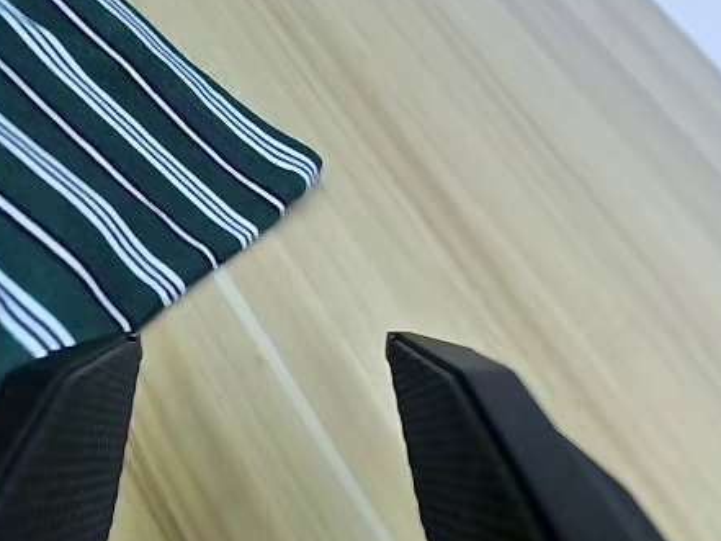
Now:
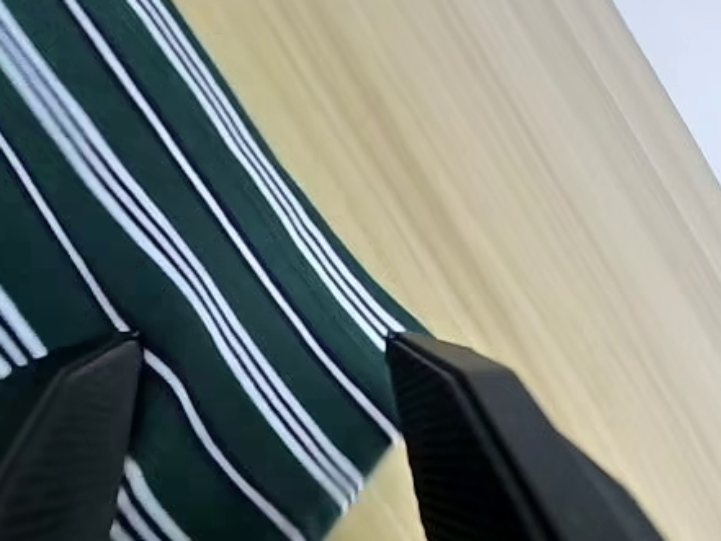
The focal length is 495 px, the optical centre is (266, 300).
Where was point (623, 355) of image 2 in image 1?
[628, 315]
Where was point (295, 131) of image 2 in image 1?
[301, 130]
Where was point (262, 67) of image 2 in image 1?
[281, 93]
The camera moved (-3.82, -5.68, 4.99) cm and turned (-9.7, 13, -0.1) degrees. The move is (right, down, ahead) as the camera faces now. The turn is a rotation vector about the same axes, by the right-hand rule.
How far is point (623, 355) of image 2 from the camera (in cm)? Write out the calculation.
In image 1: (628, 315)
Lens distortion: small
Without the rotation = (628, 315) rotated by (9.7, -13, 0.1) degrees = (480, 234)
Shift in x = 480 - 623 = -143 px
Pixels from centre = 480 - 266 = 214 px
Depth = (focal length * move right - pixels from centre * move ahead) / shift = (495 * (-3.82) - 214 * 4.99) / (-143) = (-1890.9 - 1067.86) / (-143) = -2958.76 / (-143) = 20.7 cm
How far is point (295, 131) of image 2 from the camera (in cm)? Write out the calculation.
In image 1: (301, 130)
Lens distortion: small
Without the rotation = (301, 130) rotated by (9.7, -13, 0.1) degrees = (186, 27)
Shift in x = 186 - 295 = -109 px
Pixels from centre = 186 - 266 = -80 px
Depth = (focal length * move right - pixels from centre * move ahead) / shift = (495 * (-3.82) - (-80) * 4.99) / (-109) = (-1890.9 - (-399.2)) / (-109) = -1491.7 / (-109) = 13.7 cm
